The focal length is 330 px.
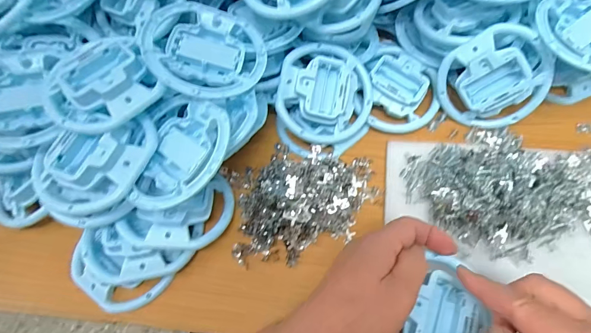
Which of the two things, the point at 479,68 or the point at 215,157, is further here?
the point at 479,68

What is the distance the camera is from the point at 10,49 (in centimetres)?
34.2

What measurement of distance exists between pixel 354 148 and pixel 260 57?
13.5 centimetres

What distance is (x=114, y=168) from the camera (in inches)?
11.11

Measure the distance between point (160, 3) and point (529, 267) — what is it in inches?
16.70

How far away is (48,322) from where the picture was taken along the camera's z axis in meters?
1.160

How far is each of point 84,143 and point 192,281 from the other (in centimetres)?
15.4

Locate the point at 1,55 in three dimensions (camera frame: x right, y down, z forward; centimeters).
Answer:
(-26.2, -9.9, 31.9)

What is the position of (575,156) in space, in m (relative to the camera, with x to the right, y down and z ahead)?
(0.285, -0.010, 0.321)

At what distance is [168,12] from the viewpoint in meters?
0.316

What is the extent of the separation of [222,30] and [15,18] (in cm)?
18.7

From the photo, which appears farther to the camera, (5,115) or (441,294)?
(5,115)

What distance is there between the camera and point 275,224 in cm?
30.9

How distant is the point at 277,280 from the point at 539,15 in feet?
1.147

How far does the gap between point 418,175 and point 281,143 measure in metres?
0.150

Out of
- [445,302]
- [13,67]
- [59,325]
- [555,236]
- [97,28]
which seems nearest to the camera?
[445,302]

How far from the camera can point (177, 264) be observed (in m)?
0.319

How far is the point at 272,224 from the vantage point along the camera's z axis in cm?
30.7

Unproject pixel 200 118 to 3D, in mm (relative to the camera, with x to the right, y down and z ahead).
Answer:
(-82, -42, 298)

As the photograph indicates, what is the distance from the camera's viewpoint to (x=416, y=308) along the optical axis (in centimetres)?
23.9

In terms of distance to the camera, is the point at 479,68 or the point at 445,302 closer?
the point at 445,302

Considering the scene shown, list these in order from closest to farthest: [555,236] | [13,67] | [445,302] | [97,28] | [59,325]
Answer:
[445,302] < [555,236] < [13,67] < [97,28] < [59,325]

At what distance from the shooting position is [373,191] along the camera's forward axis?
336mm
